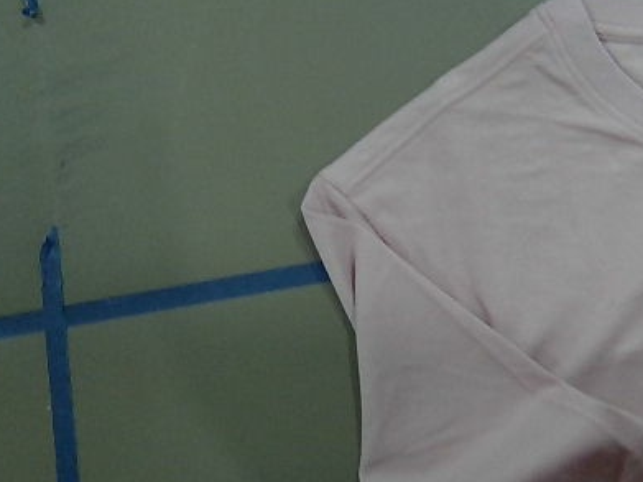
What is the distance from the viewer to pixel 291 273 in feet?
1.092

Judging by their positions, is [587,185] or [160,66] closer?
[587,185]

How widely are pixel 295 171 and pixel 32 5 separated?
0.154 metres

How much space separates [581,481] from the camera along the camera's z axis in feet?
0.985

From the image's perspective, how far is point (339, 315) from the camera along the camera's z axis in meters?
0.328

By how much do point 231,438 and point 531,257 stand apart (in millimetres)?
148

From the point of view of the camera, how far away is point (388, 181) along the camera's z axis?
0.335 metres

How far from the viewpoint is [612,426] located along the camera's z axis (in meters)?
0.303

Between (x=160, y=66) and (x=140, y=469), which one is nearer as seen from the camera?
(x=140, y=469)

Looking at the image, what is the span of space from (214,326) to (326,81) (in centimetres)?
12.1

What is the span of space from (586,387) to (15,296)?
0.247m

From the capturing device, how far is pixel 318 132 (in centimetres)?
34.4

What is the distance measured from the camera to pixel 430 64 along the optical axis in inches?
13.56

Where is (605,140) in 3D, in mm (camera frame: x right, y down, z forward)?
(125, -44, 331)

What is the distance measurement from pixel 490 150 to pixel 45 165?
0.663ft

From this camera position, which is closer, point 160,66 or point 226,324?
point 226,324

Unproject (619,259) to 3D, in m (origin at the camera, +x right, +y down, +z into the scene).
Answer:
(0.126, 0.008, 0.321)

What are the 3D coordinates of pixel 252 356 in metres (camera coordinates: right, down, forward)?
(-0.029, 0.049, 0.328)

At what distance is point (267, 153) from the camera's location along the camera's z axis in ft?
1.130

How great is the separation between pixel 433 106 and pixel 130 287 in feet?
0.512

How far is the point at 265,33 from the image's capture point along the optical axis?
356 millimetres
